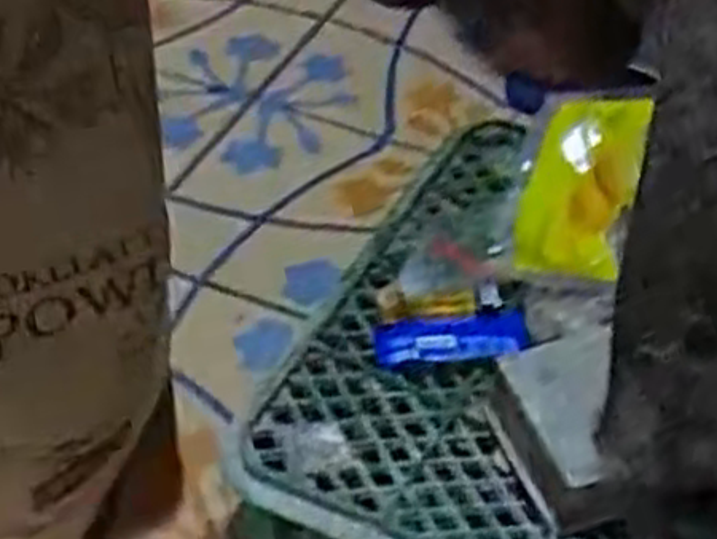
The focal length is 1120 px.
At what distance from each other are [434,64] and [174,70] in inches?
10.62

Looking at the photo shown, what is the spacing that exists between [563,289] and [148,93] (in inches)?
11.81

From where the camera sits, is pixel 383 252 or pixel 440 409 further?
pixel 383 252

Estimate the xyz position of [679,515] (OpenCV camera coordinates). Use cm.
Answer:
(18.0, 13.8, 61.2)

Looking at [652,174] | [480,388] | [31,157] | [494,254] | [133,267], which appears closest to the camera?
[652,174]

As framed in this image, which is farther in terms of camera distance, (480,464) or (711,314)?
(480,464)

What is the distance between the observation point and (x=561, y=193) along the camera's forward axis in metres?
0.764

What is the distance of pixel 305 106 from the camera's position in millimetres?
1172

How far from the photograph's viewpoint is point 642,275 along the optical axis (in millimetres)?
546

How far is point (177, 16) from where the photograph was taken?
1250 mm

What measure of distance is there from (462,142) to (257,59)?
42.4 cm

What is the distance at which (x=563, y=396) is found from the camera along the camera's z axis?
0.659 m

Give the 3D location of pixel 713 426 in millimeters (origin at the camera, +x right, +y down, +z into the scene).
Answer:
(190, 84, 587)

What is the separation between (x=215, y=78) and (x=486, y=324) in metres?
0.547

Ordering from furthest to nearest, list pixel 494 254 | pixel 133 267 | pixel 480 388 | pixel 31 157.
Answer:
pixel 494 254, pixel 480 388, pixel 133 267, pixel 31 157

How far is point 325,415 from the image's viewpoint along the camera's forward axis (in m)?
0.711

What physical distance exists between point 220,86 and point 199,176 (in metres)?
0.147

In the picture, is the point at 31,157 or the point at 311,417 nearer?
the point at 31,157

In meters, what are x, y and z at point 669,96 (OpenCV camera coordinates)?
(0.135, -0.075, 0.484)

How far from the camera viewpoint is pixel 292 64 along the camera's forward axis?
123.6 centimetres

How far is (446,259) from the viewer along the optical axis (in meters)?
0.783

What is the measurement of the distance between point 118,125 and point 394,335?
0.792ft

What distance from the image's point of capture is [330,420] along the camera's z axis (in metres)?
0.709
